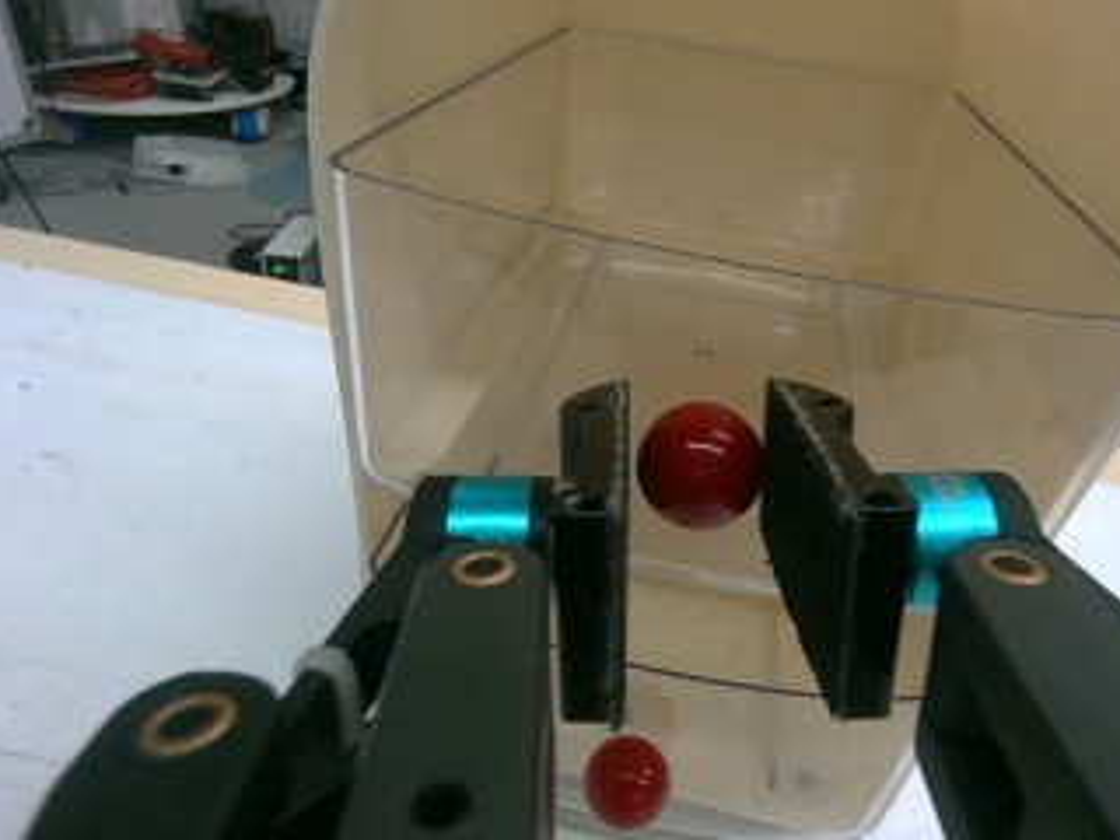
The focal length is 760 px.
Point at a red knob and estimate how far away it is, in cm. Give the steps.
Position in the image: (701, 463)
Edges: (700, 404), (700, 530)
Span in pixels = 530 − 404 = 126 px
Real span ≈ 1.9 cm
Distance = focal length × real span ÷ span in pixels = 760 × 1.9 ÷ 126 = 11.5 cm
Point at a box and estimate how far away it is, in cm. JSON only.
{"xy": [1104, 173], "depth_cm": 13.2}
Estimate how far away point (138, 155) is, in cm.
222.6
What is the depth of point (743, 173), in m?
0.250
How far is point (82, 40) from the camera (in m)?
2.408
